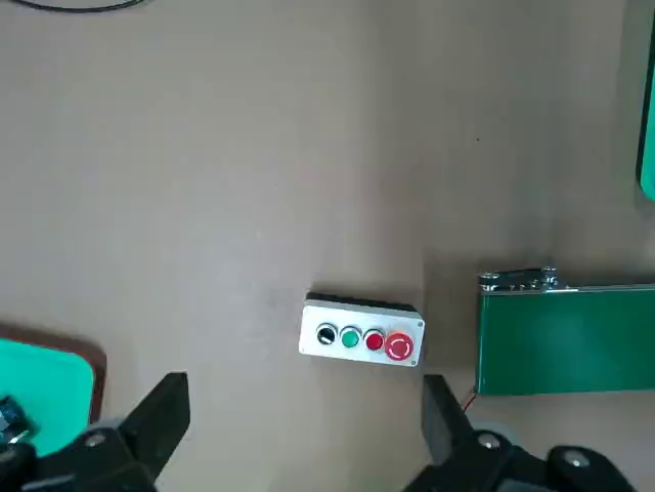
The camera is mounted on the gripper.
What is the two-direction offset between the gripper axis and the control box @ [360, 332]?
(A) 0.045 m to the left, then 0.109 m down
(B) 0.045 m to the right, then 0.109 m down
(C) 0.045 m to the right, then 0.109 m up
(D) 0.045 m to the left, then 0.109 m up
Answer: B
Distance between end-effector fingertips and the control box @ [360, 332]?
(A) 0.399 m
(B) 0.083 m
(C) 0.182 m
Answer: A
